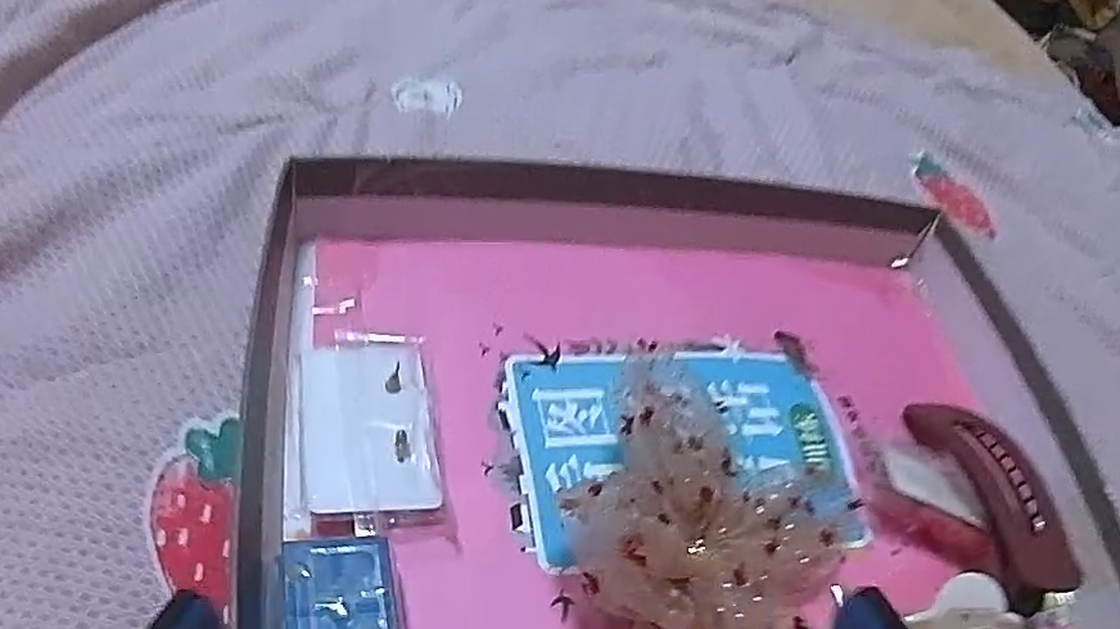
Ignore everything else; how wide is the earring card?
Approximately 4.3 cm.

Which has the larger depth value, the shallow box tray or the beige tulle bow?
The shallow box tray.

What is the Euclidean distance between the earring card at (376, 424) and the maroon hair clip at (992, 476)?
Roughly 21.7 cm.

